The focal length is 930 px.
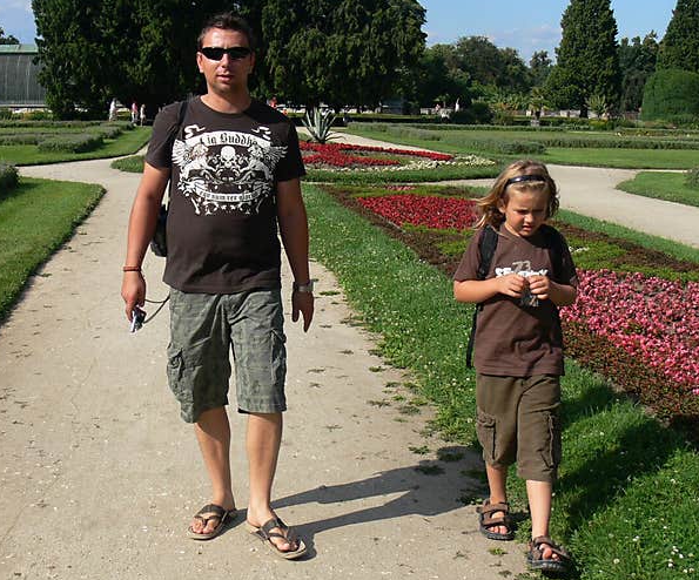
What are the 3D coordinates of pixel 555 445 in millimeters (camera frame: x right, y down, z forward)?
(747, 567, 3443)

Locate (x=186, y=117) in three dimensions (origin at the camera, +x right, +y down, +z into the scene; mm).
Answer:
(-581, -612, 3285)

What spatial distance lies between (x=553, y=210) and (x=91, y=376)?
3.18 meters

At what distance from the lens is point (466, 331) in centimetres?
628

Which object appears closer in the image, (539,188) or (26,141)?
(539,188)

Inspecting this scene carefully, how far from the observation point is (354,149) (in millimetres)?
25694

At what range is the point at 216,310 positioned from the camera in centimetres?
332

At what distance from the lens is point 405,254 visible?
9531 mm

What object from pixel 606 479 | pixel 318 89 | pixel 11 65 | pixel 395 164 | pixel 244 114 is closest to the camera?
pixel 244 114

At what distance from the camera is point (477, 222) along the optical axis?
3.65 m

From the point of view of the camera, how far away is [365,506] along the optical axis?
3834 millimetres

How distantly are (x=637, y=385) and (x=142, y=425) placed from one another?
2.69 m

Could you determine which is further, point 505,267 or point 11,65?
point 11,65

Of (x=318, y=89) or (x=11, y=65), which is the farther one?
(x=11, y=65)

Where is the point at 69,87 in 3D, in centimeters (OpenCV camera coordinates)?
(-1373, -996, 4509)

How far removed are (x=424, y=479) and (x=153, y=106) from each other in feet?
154

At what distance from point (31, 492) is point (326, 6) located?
40.5 metres

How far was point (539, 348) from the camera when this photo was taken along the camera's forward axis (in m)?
3.52

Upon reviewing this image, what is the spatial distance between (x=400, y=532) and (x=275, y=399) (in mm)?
749

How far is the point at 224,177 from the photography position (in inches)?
128

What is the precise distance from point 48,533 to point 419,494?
1.52 m

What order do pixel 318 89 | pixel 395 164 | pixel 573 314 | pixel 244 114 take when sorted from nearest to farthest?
pixel 244 114, pixel 573 314, pixel 395 164, pixel 318 89

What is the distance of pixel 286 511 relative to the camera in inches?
149
